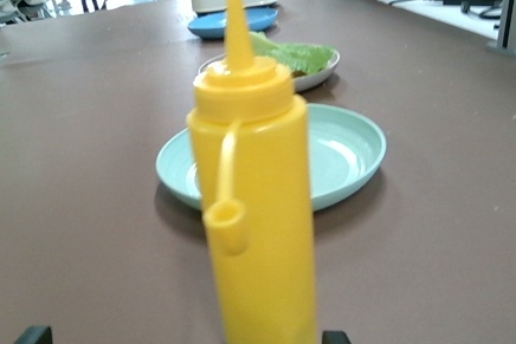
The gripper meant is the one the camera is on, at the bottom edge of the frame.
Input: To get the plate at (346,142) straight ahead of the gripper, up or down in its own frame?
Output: Move up.
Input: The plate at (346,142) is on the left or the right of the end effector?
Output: Pretty sure it's right.
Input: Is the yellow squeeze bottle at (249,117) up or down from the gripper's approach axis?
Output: It's up in the gripper's frame.
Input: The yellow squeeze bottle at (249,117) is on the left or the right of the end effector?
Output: Pretty sure it's right.
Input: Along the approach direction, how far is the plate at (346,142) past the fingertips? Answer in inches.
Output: Estimated 10.4 in.
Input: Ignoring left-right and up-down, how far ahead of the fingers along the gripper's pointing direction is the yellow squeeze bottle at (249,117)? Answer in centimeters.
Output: Estimated 0.5 cm.
